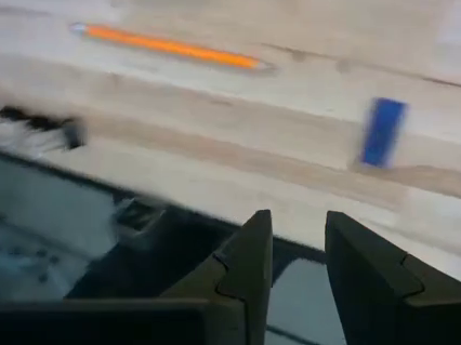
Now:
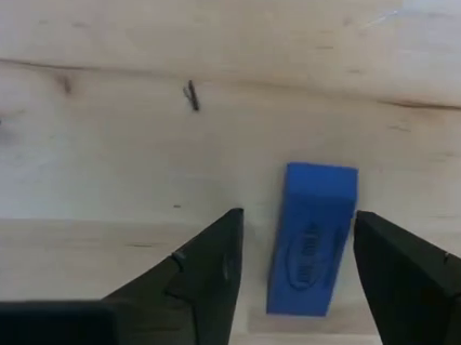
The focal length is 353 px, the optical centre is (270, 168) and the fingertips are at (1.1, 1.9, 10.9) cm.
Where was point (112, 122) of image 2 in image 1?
[313, 74]
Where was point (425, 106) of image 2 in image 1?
[444, 83]
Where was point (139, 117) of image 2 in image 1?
[323, 73]
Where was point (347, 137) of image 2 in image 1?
[406, 91]
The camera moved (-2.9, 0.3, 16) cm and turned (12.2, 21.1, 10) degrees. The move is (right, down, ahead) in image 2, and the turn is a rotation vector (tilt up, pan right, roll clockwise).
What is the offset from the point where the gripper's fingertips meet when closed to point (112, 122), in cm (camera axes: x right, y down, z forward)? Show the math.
In image 1: (313, 74)
Lens distortion: small
Without the rotation = (313, 74) rotated by (-12.2, -21.1, -10) degrees = (171, 156)
Shift in x = 171 − 112 = 59 px
Pixels from centre = 171 − 270 = -99 px
Depth = (focal length × move right − pixels from centre × move ahead) / shift = (353 × (-2.9) − (-99) × 16) / 59 = (-1023.7 − (-1584)) / 59 = 560.3 / 59 = 9.5 cm
Right of the camera = (x − centre x) × depth / focal length = (112 − 270) × 9.5 / 353 = -4.3 cm
Down from the camera = (y − centre y) × depth / focal length = (122 − 168) × 9.5 / 353 = -1.2 cm
Offset = (right, down, depth) − fingertips = (-4.3, -1.2, 9.5) − (1.1, 1.9, 10.9) = (-5.4, -3.1, -1.4) cm
If I closed now, would that point be between the fingertips? no
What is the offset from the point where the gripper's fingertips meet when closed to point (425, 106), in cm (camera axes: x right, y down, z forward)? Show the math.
In image 1: (444, 83)
Lens distortion: small
Without the rotation = (444, 83) rotated by (-12.2, -21.1, -10) degrees = (290, 150)
Shift in x = 290 − 425 = -135 px
Pixels from centre = 290 − 270 = 20 px
Depth = (focal length × move right − pixels from centre × move ahead) / shift = (353 × (-2.9) − 20 × 16) / (-135) = (-1023.7 − 320) / (-135) = -1343.7 / (-135) = 10.0 cm
Right of the camera = (x − centre x) × depth / focal length = (425 − 270) × 10.0 / 353 = 4.4 cm
Down from the camera = (y − centre y) × depth / focal length = (106 − 168) × 10.0 / 353 = -1.8 cm
Offset = (right, down, depth) − fingertips = (4.4, -1.8, 10.0) − (1.1, 1.9, 10.9) = (3.3, -3.7, -0.9) cm
If I closed now, would that point be between the fingertips? no
